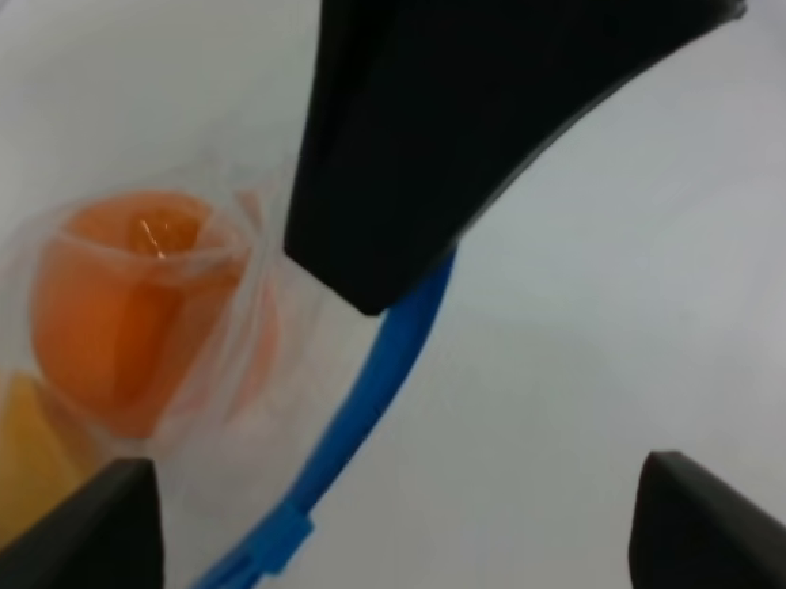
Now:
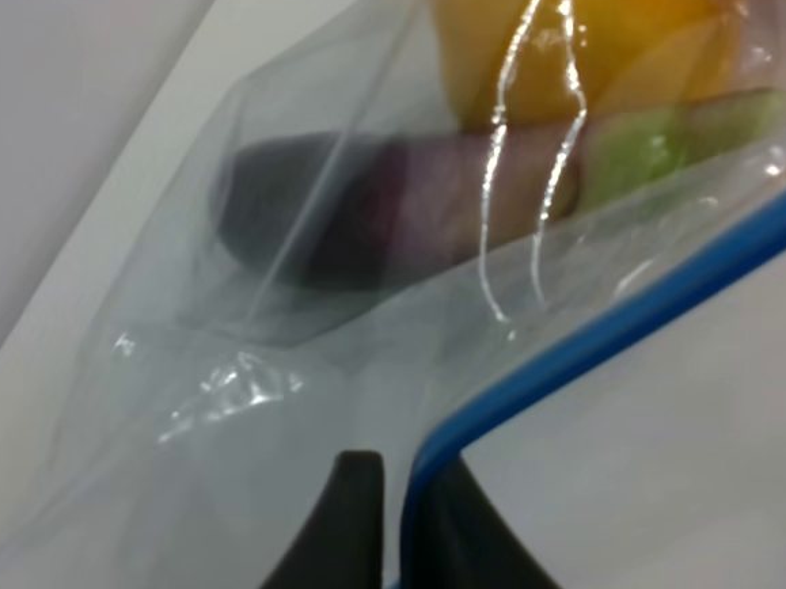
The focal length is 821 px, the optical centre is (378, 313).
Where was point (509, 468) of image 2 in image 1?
out of view
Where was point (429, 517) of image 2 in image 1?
on the gripper
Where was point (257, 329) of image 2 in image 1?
out of view
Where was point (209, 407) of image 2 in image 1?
out of view
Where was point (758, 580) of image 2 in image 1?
out of view
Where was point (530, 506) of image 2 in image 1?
out of view
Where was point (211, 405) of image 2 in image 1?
out of view
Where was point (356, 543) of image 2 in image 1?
on the gripper
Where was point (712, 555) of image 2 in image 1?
out of view
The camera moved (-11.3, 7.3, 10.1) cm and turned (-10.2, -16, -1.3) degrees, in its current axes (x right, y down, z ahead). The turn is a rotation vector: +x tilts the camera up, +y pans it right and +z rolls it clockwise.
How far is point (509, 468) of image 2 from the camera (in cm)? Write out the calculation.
In image 1: out of view, so can't triangulate
Depth ≈ 18.9 cm
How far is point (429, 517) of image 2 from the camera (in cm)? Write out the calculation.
In image 1: it moves with the camera, so can't triangulate
Depth ≈ 10.5 cm
